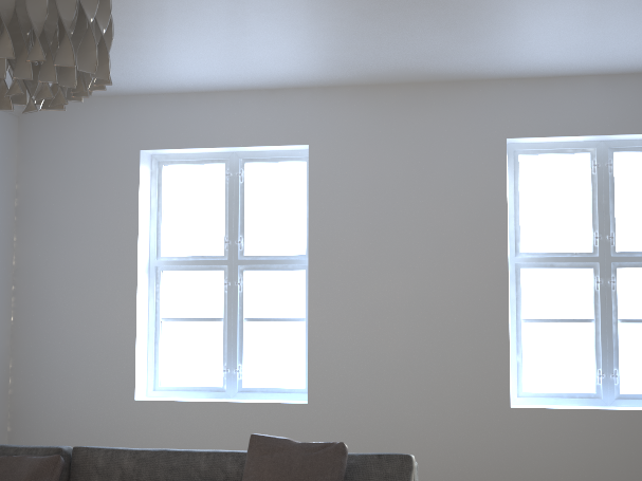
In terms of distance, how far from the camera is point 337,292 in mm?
6170

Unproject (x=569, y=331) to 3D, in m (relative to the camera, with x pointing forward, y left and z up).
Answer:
(6.07, -1.62, -0.59)

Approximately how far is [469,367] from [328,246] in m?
1.20

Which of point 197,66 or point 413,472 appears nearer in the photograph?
point 413,472

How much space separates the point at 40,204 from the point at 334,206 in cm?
212

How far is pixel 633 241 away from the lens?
602cm

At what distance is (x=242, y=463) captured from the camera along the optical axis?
3.90 m

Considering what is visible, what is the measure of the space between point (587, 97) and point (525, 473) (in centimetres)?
240

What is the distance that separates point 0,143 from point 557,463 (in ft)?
14.0

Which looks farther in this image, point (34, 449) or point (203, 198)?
point (203, 198)

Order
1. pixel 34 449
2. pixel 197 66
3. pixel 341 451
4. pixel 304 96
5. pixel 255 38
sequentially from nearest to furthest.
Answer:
pixel 341 451
pixel 34 449
pixel 255 38
pixel 197 66
pixel 304 96

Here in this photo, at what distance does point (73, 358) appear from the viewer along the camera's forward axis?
6554 mm

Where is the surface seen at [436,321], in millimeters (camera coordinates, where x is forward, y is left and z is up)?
(6014, -741, -522)

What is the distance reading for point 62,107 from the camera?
1.83 m

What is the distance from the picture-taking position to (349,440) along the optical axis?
609cm

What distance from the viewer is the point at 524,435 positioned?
5851mm

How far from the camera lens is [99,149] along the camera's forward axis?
6.61 metres

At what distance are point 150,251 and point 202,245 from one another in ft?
1.22

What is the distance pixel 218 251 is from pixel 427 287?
1547 millimetres

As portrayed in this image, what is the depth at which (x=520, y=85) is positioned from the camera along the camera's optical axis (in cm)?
599

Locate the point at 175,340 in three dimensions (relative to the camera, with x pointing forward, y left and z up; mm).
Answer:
(6666, 1024, -705)

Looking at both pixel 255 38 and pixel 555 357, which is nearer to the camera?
pixel 255 38

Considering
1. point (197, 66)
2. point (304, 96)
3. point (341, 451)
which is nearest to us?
point (341, 451)
